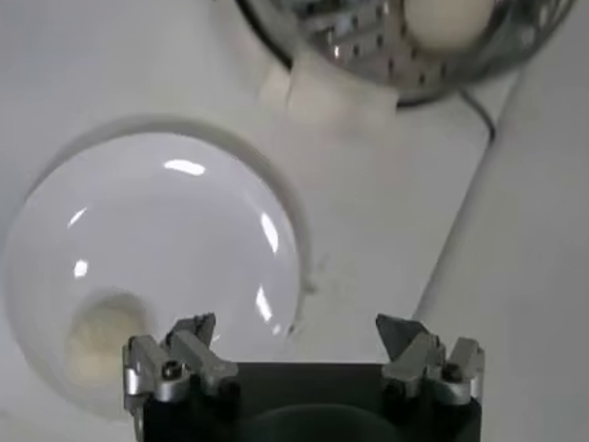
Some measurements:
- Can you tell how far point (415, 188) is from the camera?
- 21.8 inches.
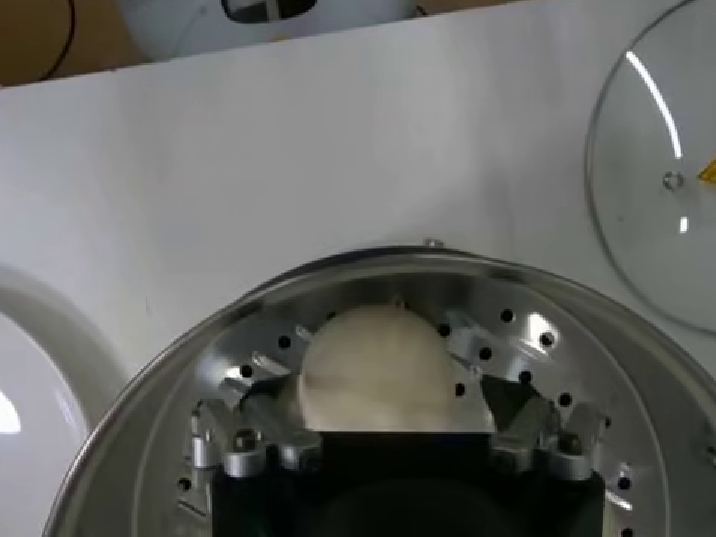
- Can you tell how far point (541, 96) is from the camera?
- 15.9 inches.
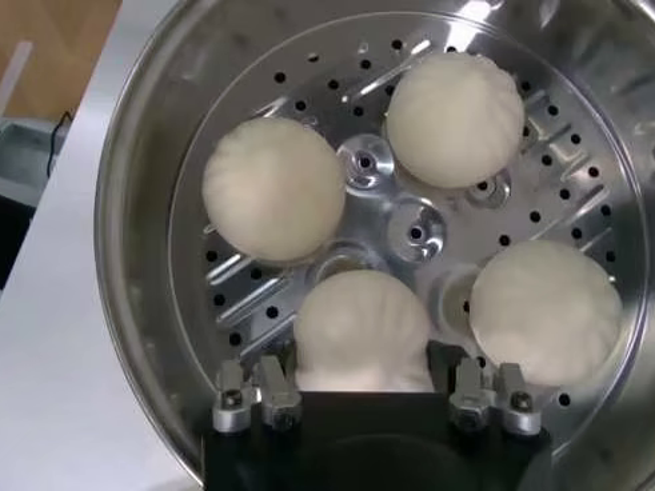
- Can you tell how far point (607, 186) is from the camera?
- 10.2 inches.
